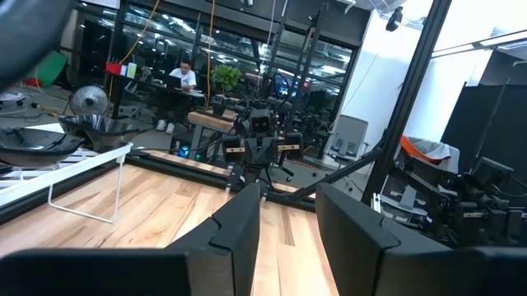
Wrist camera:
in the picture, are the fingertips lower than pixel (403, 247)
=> No.
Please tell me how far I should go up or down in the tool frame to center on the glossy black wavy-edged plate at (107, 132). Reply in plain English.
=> For the arm to point straight at the glossy black wavy-edged plate at (107, 132), its up/down shift in the gripper's frame is 58 mm down.
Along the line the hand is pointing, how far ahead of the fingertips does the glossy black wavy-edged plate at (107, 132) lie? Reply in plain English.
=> The approach depth from the fingertips to the glossy black wavy-edged plate at (107, 132) is about 297 mm.
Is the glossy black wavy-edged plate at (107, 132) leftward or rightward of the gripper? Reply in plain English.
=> To line up with the glossy black wavy-edged plate at (107, 132), the gripper must shift left.
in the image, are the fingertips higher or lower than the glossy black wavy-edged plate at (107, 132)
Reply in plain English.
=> The fingertips are lower in the image.
